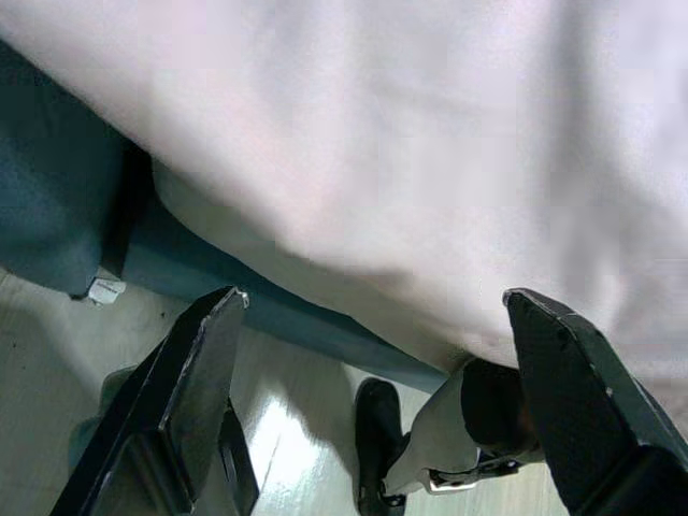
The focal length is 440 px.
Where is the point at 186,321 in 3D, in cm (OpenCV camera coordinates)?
(-3.1, 1.3, 8.6)

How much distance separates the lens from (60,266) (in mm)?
311

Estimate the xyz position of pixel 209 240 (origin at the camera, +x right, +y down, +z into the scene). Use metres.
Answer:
(-0.087, -0.008, 0.277)

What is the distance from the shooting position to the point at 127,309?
558 millimetres

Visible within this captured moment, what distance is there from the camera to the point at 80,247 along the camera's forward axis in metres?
0.296

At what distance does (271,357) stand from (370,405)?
15.9 cm

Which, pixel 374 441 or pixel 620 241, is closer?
pixel 620 241

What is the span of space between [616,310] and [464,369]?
17.2 cm

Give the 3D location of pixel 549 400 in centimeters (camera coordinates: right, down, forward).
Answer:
(4.1, 3.0, 8.7)

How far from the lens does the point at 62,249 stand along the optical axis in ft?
0.926

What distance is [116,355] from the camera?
53.8cm

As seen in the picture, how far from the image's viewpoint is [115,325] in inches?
21.54

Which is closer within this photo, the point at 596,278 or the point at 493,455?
the point at 596,278

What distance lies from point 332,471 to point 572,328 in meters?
0.601

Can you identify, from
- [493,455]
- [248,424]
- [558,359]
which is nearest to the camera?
[558,359]

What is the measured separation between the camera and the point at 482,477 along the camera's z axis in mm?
359

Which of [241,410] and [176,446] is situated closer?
[176,446]

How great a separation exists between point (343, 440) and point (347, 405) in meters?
0.048

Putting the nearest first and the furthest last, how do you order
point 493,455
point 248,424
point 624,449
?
point 624,449
point 493,455
point 248,424

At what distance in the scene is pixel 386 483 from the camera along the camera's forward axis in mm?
587

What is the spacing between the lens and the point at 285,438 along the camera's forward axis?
1.940ft

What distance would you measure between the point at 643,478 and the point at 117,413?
8.1cm
